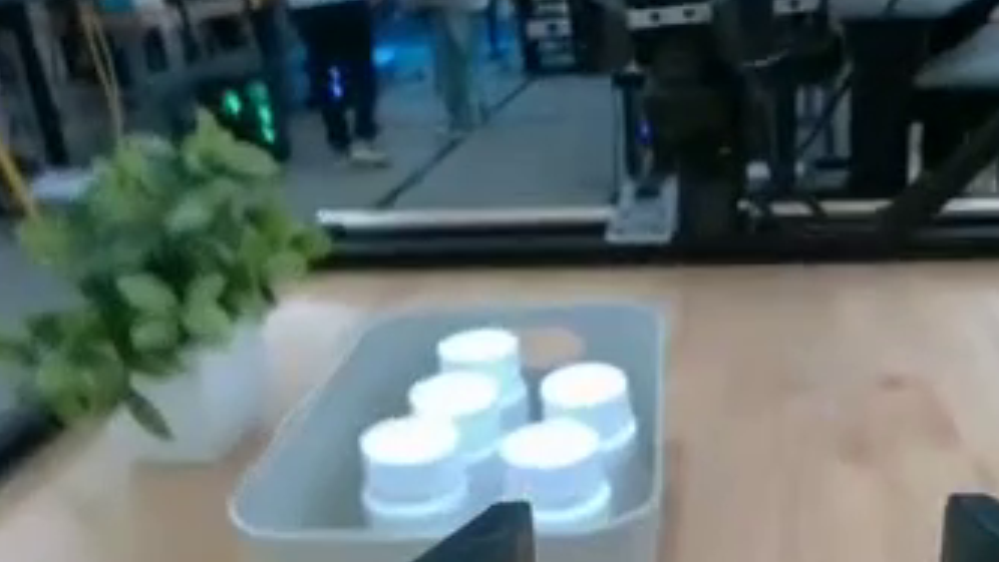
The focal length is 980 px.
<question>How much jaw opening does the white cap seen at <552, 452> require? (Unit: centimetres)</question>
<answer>roughly 3 centimetres</answer>
